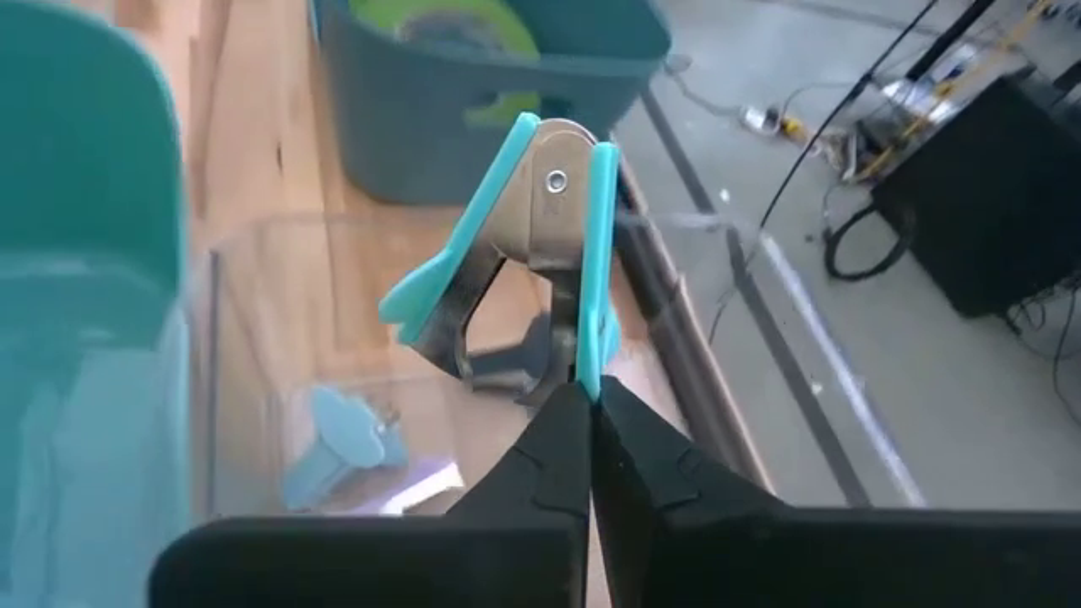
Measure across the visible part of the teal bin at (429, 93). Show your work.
Actual span: about 15.3 cm
Opposite edges: (333, 102), (632, 102)
Span in the image = 632 - 333 = 299 px
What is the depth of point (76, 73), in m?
0.181
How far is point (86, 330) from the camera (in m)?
0.233
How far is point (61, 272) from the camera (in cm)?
24.1
